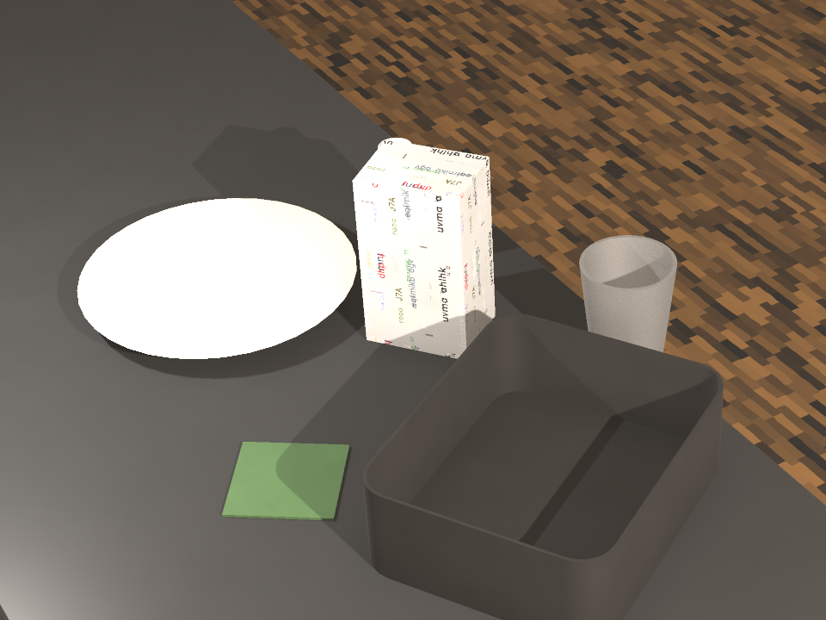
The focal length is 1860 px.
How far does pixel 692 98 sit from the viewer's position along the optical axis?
10.704 feet

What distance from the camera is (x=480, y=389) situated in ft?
4.85

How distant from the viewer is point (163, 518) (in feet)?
4.65

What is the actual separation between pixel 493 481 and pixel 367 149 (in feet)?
1.71

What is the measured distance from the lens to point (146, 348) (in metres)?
1.56

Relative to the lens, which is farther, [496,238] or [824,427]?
[824,427]

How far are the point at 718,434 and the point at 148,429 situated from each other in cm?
45.8

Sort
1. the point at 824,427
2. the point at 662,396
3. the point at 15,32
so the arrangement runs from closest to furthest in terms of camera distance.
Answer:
the point at 662,396 → the point at 15,32 → the point at 824,427

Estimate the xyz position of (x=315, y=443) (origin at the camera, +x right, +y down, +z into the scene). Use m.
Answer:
(-0.078, 0.106, 1.481)

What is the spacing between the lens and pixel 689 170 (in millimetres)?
3071

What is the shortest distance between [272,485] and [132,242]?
360 mm

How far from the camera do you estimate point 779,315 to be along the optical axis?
107.66 inches

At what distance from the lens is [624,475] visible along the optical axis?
1.42 metres

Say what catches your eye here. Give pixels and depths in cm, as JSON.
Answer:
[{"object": "cup", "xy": [629, 306], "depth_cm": 144.3}, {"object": "box", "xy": [425, 247], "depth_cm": 150.3}]

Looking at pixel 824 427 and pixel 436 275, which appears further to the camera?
pixel 824 427

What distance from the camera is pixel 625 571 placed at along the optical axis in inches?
50.41

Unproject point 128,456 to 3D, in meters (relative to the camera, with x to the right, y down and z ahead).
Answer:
(-0.227, 0.117, 1.480)

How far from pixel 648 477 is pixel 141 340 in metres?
0.45
